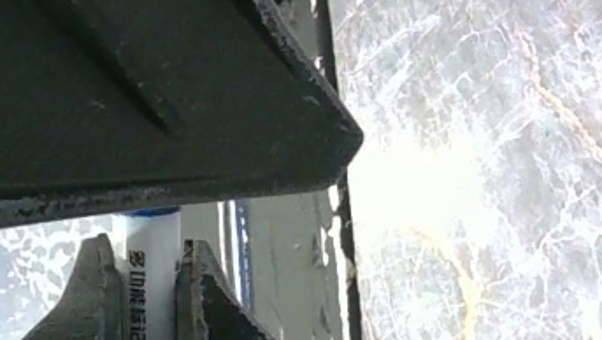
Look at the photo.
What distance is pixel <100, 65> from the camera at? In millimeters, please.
98 mm
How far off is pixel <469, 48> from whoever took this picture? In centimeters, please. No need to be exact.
27 cm
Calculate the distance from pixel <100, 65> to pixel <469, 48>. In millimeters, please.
189 mm
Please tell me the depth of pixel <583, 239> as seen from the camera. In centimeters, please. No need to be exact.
23 cm
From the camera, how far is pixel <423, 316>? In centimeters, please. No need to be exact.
27 cm
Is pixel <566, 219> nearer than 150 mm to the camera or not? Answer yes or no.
no
